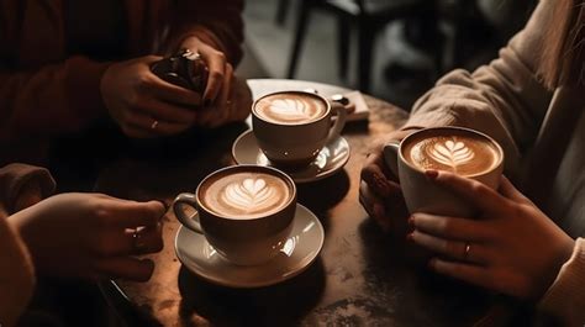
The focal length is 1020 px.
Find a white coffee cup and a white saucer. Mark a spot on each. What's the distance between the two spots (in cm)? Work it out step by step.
White coffee cup: at (242, 212), depth ≈ 104.8 cm
White saucer: at (253, 274), depth ≈ 106.1 cm
Difference in the image plane ≈ 6.6 cm
Depth difference = 106.1 - 104.8 = 1.3 cm
Straight-line distance = √(difference in the image plane² + depth difference²) = √(6.6² + 1.3²) = 6.7 cm
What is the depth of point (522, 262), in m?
1.048
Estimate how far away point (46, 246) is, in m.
1.034
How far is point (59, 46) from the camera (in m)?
1.391
